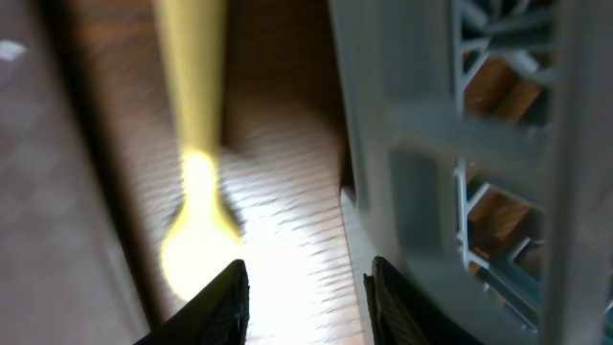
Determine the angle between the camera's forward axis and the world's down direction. About 21°.
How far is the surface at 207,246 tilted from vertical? About 89°.
